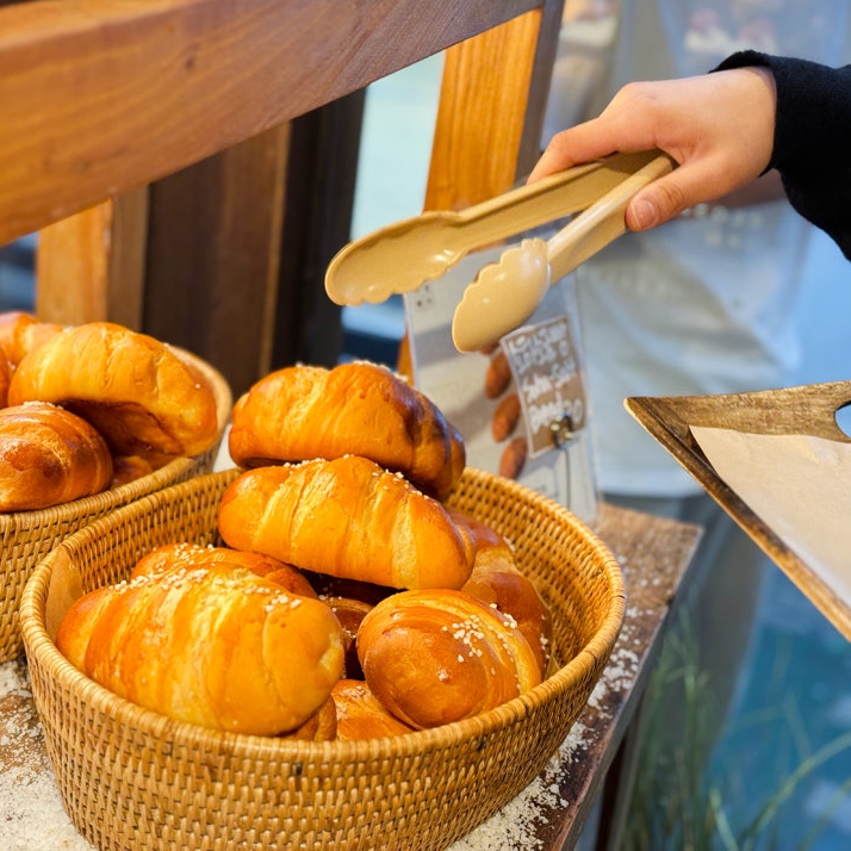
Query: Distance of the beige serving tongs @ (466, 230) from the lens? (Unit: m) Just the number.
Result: 0.830
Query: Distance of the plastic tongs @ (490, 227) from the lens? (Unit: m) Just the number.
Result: 0.844
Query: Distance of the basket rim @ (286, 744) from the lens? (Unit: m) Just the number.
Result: 0.731
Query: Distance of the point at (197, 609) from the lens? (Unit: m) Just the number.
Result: 0.750
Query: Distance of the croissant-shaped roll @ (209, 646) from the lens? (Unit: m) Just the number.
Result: 0.739
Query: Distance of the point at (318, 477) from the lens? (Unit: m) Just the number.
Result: 0.864
